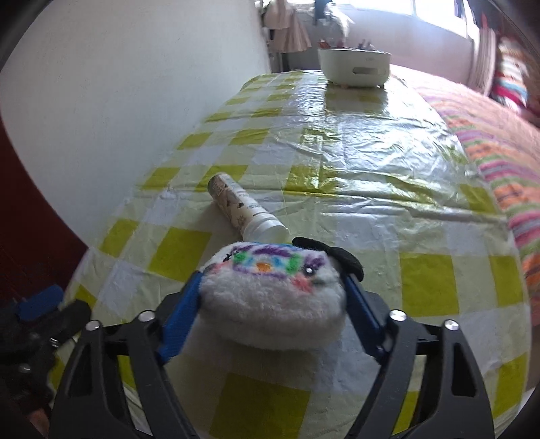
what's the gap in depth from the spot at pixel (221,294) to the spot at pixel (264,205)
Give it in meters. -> 0.108 m
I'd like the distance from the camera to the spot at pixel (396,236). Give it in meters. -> 0.158 m
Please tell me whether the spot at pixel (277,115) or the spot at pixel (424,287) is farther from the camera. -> The spot at pixel (277,115)
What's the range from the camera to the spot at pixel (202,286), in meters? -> 0.102 m
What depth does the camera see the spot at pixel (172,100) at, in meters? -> 0.532 m
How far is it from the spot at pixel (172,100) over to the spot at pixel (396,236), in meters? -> 0.696 m
